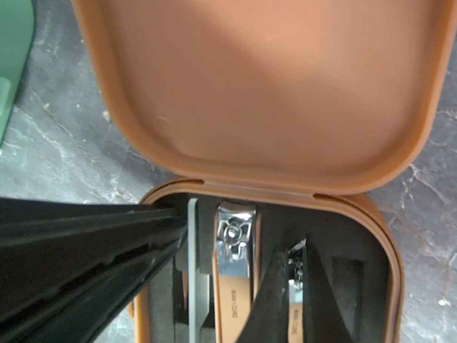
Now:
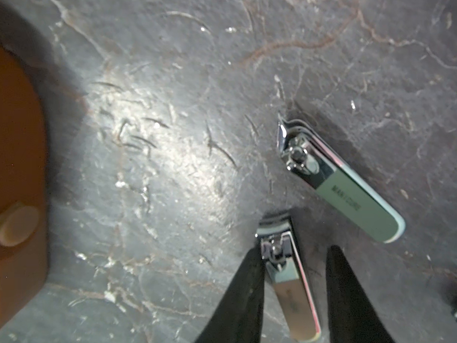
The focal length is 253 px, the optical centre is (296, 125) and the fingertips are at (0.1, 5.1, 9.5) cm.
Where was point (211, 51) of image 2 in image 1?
out of view
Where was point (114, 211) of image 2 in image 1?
[435, 325]
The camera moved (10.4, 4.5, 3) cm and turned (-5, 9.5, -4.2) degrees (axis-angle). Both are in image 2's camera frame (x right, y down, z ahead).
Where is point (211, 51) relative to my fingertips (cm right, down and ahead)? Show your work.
Match in image 1: out of view, so can't triangulate
Estimated depth: about 8.4 cm
Right of the camera: about -2.8 cm
Down from the camera: about -2.3 cm
From the fingertips = (right, down, depth) - fingertips = (-2.8, -2.3, 8.4) - (0.1, 5.1, 9.5) = (-2.9, -7.4, -1.1) cm
If I closed now, would that point be between the fingertips? no
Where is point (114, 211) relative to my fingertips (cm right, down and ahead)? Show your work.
Match in image 1: (435, 325)
Lens distortion: small
With the camera's turn undone = (435, 325) rotated by (5, -9.5, 4.2) degrees = (366, 287)
Shift in x = 366 - 114 = 252 px
Pixels from centre = 366 - 296 = 70 px
Depth = (focal length * move right - pixels from centre * move ahead) / shift = (253 * 10.4 - 70 * 3) / 252 = (2631.2 - 210) / 252 = 2421.2 / 252 = 9.6 cm
Right of the camera: about -6.9 cm
Down from the camera: about 3.1 cm
From the fingertips = (right, down, depth) - fingertips = (-6.9, 3.1, 9.6) - (0.1, 5.1, 9.5) = (-7.0, -2.0, 0.1) cm
If I closed now, would that point be between the fingertips? no
